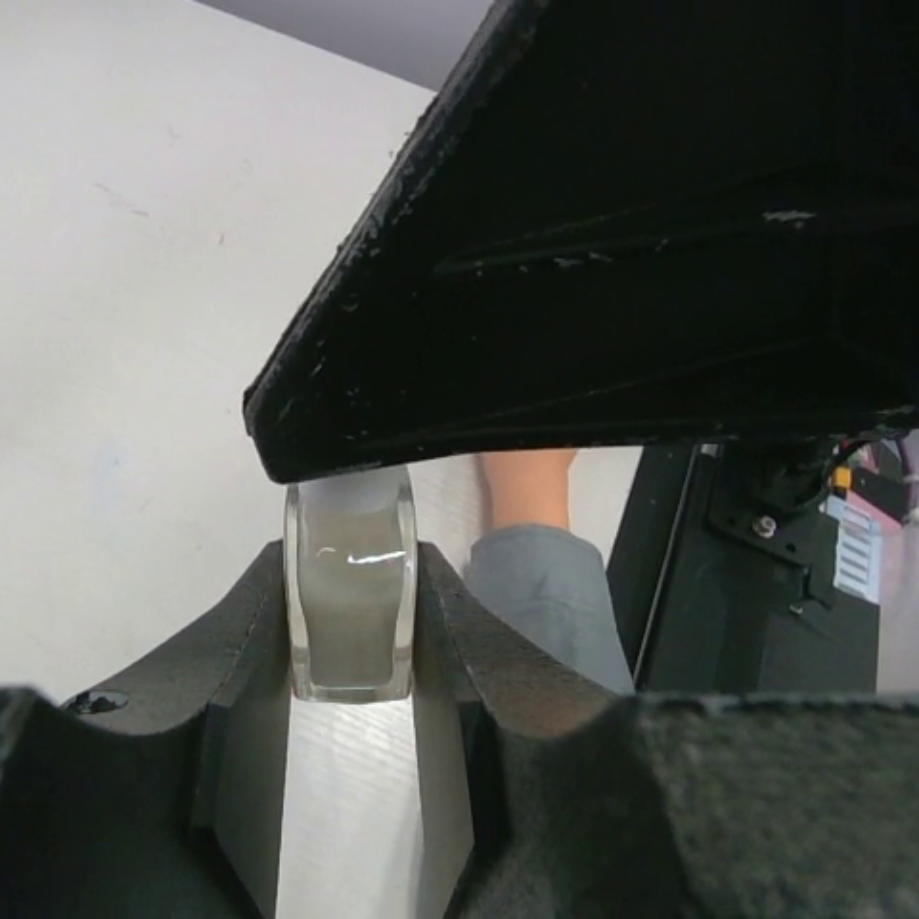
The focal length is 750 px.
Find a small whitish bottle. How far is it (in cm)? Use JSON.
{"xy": [349, 613], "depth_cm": 11.6}
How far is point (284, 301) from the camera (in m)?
0.544
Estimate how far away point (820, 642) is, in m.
0.447
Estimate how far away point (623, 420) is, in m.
0.093
